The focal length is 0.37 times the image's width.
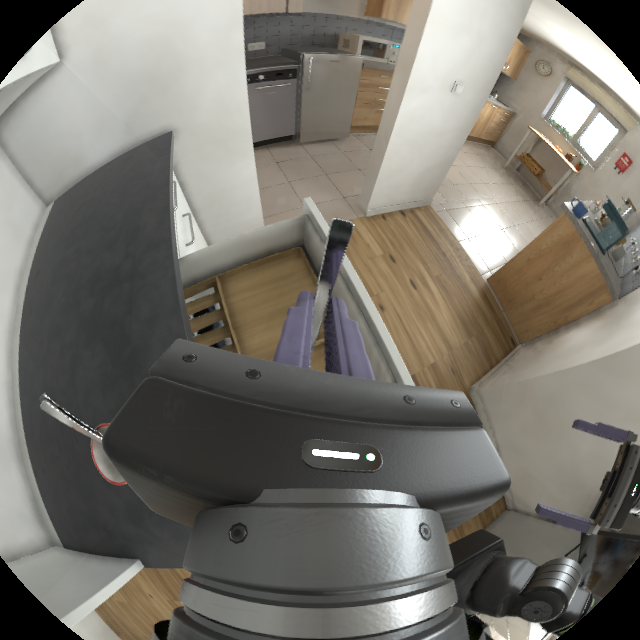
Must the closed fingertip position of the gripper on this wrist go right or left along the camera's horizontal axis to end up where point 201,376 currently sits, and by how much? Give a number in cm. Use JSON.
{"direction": "left", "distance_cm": 3.2}

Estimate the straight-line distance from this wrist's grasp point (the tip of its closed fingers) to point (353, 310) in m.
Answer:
0.26

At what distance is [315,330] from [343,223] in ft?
0.28

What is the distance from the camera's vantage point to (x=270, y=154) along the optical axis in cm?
185.4

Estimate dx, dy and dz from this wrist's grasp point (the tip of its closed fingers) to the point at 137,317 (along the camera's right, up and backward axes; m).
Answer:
(-0.314, -0.005, -0.145)

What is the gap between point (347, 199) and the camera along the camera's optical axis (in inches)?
66.39

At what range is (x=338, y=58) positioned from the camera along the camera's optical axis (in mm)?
1108

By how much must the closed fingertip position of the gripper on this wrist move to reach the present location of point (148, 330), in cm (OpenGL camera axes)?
(-28.2, -2.6, -14.0)

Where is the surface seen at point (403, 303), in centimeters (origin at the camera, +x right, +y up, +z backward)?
(51.4, 10.2, -141.3)

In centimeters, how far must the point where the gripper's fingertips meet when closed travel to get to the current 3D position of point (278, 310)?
34.6

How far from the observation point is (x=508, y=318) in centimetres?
145.5

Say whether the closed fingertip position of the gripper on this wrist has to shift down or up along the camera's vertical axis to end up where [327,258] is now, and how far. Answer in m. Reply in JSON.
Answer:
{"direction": "up", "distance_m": 0.033}

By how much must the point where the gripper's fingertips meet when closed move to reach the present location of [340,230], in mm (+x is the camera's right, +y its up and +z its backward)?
(14, 49, 38)

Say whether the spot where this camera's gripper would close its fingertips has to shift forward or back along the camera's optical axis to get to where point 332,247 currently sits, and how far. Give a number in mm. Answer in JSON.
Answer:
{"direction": "back", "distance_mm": 31}

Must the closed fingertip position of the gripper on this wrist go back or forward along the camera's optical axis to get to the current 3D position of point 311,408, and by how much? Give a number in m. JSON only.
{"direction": "back", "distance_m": 0.125}

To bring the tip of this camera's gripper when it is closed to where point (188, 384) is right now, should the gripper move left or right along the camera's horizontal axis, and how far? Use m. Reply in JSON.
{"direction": "left", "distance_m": 0.035}

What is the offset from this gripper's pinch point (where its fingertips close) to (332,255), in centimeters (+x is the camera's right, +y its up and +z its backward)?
(0.9, 3.5, 2.8)

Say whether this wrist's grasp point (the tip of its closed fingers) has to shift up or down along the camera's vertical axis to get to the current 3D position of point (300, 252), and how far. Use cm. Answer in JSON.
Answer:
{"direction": "up", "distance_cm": 15.7}
